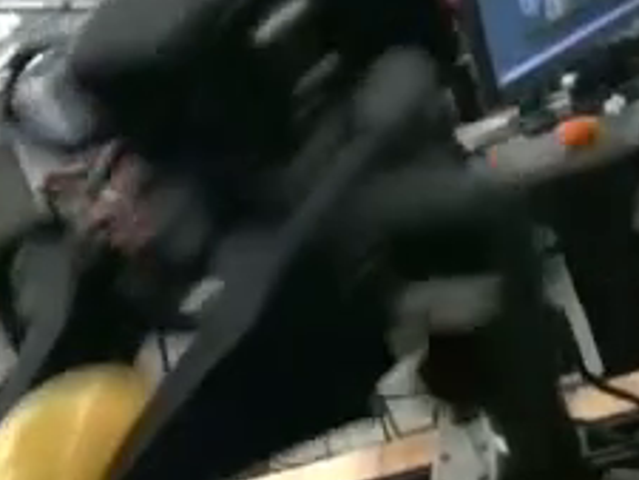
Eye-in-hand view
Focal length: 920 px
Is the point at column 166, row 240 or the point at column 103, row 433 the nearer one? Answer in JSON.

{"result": "point at column 103, row 433"}

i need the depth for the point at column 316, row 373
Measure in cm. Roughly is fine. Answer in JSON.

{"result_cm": 23}

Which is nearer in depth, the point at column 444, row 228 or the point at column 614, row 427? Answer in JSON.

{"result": "point at column 444, row 228"}

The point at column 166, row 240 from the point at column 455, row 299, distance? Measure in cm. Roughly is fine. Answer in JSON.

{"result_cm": 9}

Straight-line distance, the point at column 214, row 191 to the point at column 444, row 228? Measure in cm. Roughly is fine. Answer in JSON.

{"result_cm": 7}

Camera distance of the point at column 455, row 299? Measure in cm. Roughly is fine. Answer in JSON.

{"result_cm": 23}

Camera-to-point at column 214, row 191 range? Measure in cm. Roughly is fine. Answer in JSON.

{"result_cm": 26}

